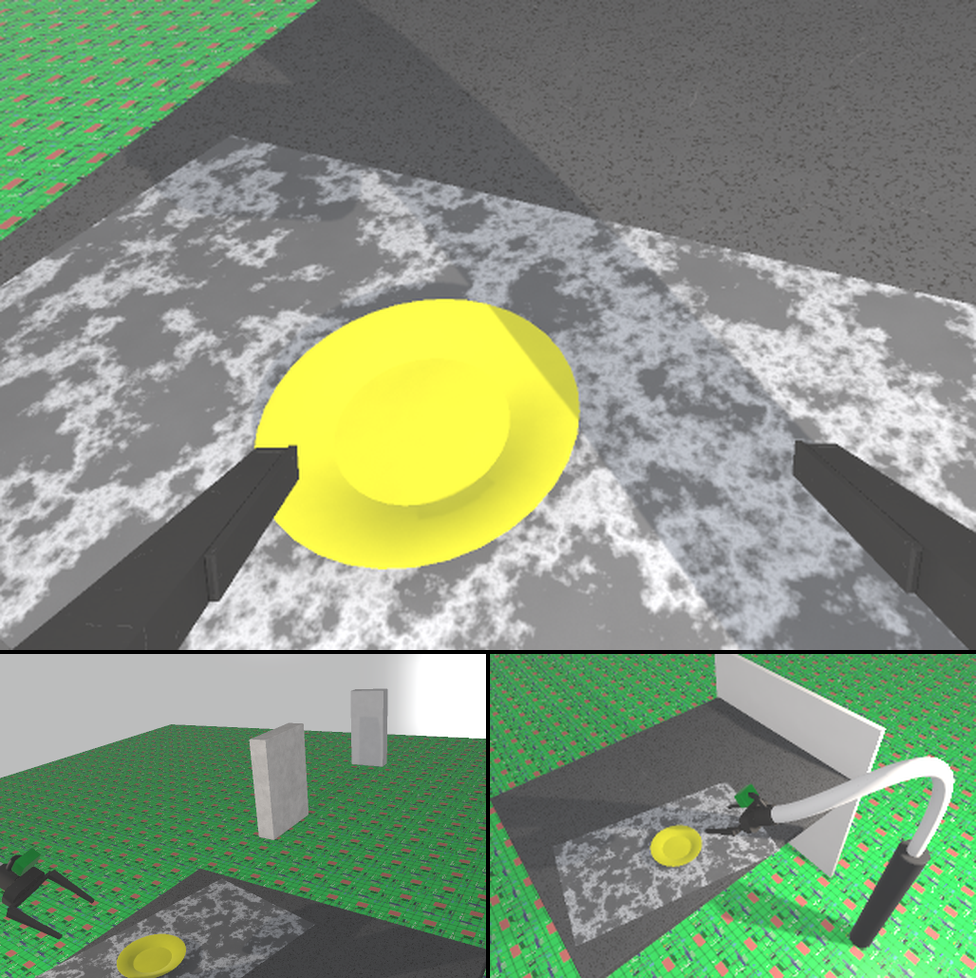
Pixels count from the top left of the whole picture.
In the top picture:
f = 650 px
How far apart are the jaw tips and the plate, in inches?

That's about 7.5 inches.

